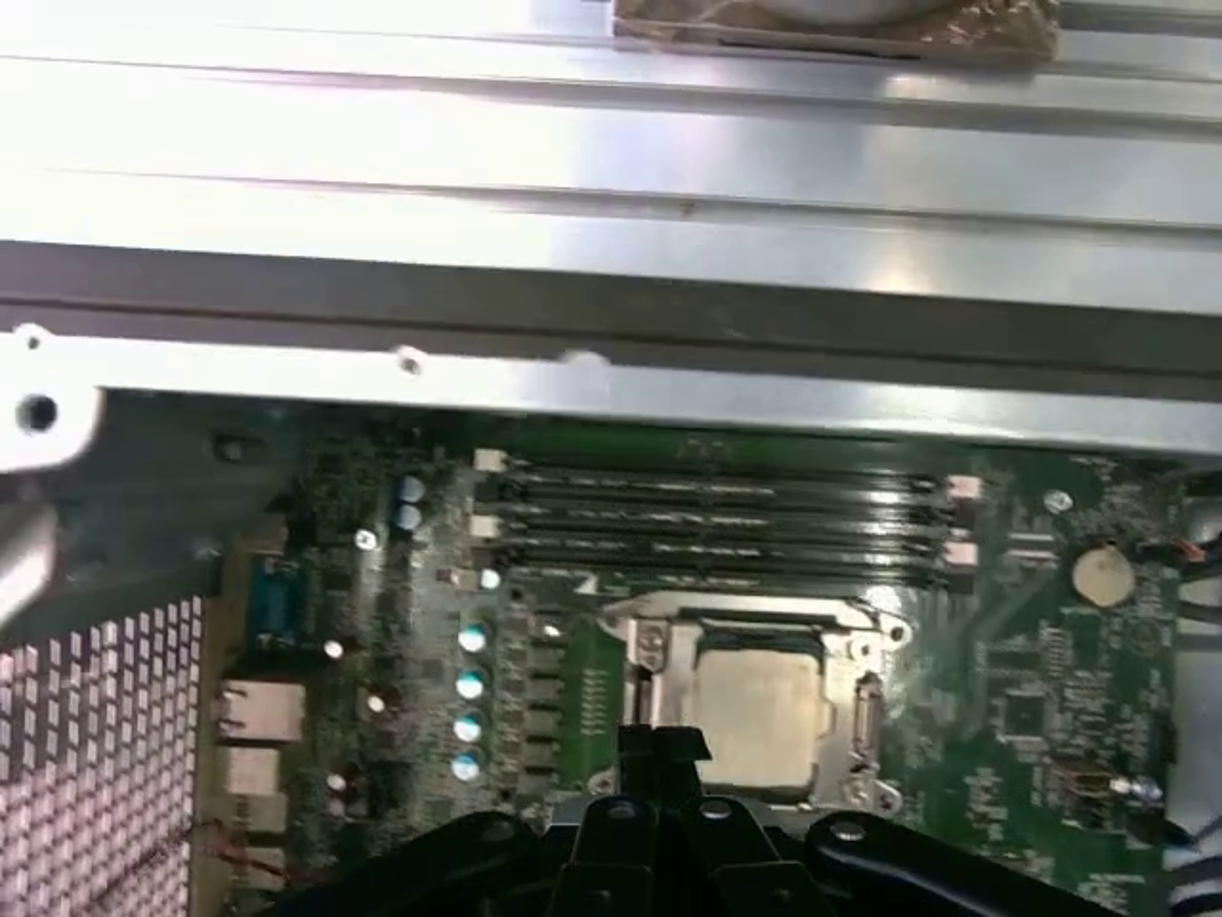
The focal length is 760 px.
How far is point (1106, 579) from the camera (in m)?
0.249
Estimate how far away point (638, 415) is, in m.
0.102
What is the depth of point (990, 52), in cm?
27.1
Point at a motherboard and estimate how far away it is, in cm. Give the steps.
Pixel: (919, 631)
Opposite edges: (248, 642), (1171, 680)
Span in the image = √((1171 - 248)² + (680 - 642)²) = 924 px
Real span ≈ 30.9 cm
Depth = focal length · real span / span in the image = 760 · 30.9 / 924 = 25.4 cm
